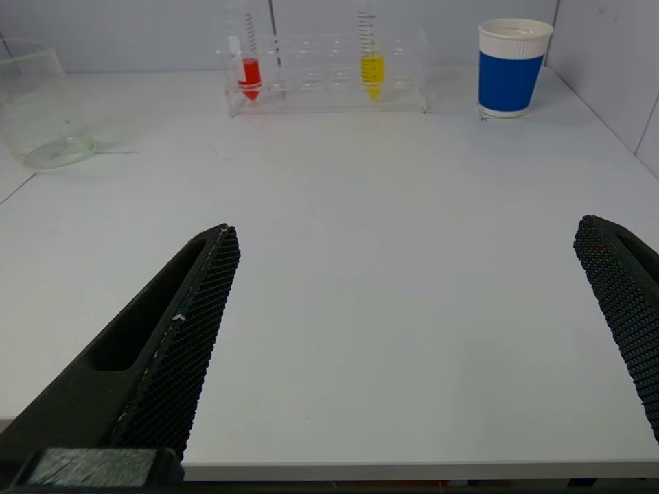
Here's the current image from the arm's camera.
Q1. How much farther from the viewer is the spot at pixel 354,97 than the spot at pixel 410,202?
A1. 6.6 inches

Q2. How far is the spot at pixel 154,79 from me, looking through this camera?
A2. 26.6 inches

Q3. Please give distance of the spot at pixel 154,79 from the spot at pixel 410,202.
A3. 19.0 inches

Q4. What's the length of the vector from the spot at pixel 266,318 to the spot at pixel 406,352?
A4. 3.6 inches

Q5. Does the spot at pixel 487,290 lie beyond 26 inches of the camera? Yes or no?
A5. No

